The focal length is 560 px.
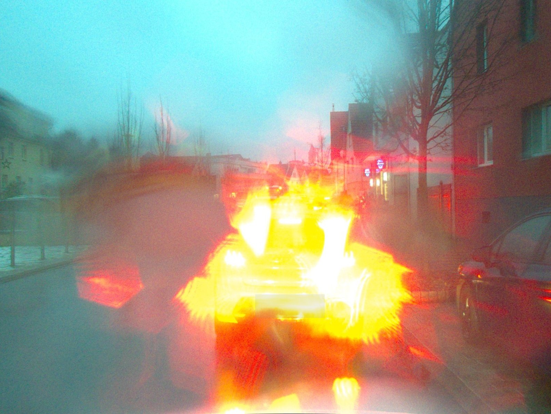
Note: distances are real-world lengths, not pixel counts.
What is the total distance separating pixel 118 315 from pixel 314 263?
3.18 m

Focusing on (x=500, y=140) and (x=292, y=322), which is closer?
(x=292, y=322)

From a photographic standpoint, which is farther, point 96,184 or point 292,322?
point 96,184

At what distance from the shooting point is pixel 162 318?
737cm

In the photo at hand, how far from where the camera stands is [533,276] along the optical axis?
4.49m

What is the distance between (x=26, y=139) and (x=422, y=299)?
156ft

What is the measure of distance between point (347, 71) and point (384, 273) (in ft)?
12.2

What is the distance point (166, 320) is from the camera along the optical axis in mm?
7320

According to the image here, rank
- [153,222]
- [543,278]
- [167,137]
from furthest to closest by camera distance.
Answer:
[167,137]
[153,222]
[543,278]

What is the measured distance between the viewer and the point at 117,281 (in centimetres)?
1060

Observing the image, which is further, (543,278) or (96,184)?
(96,184)

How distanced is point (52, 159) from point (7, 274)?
4786 centimetres

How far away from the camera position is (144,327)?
6999mm

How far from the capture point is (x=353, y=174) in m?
52.3

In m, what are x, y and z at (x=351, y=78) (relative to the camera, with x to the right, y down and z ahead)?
(1.44, -2.32, 10.54)

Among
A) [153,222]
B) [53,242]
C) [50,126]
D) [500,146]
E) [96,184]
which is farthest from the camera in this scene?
[96,184]

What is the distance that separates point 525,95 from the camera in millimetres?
13257

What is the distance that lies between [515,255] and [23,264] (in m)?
11.6

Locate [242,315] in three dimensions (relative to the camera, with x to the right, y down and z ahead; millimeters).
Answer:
(-348, 1081, 5866)

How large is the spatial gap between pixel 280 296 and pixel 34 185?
4970 centimetres

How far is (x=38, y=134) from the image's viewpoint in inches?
2174

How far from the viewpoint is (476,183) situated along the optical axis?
16666 mm

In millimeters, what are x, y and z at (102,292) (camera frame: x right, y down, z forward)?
(-2914, 1373, 9452)
